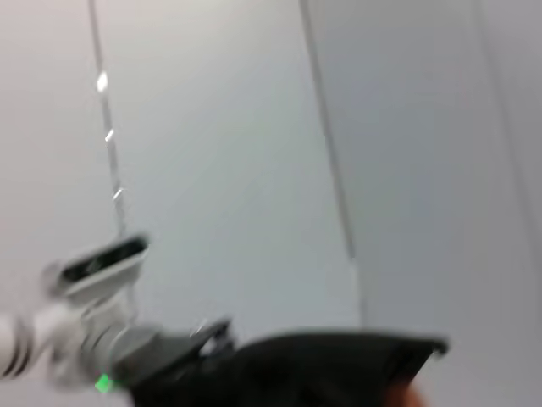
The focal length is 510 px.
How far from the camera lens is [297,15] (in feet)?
3.05

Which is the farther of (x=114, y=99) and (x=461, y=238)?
(x=114, y=99)

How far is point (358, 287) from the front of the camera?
887 mm

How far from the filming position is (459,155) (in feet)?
2.17

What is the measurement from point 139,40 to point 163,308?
0.42 m

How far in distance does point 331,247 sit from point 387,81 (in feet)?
0.95

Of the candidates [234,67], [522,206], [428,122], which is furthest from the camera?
[234,67]

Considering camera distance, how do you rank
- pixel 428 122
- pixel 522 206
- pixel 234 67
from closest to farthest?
1. pixel 522 206
2. pixel 428 122
3. pixel 234 67

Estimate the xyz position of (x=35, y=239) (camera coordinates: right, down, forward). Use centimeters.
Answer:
(-33.9, 4.9, 72.6)

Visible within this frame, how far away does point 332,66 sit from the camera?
892mm

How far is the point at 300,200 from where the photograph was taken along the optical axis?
0.88 m

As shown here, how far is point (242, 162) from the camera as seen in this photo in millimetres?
858

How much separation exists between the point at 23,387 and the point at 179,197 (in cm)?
33.5

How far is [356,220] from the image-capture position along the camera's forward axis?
869mm

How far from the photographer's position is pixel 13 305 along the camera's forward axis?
27.63 inches

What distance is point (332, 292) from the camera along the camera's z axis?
0.86 m

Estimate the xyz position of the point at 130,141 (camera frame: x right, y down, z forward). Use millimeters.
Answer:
(-225, -98, 795)

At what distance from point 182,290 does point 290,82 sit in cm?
40.6

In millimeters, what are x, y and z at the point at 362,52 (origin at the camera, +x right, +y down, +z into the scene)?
(136, -240, 814)

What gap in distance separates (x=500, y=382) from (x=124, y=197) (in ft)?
1.88

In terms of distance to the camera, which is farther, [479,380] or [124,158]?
[124,158]

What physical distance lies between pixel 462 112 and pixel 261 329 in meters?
0.44

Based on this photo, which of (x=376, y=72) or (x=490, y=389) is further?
(x=376, y=72)
